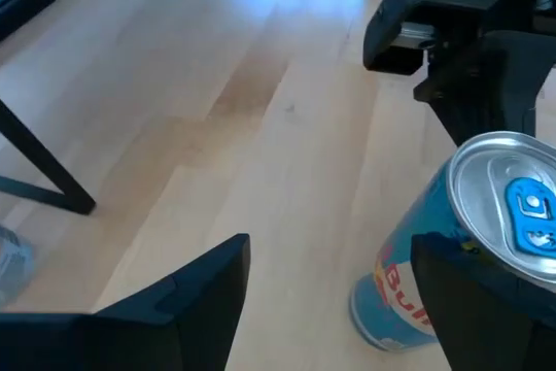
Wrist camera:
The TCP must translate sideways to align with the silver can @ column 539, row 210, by 2 inches to the right.
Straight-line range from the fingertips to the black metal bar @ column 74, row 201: 8 inches.
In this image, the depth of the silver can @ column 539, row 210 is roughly 3 inches.
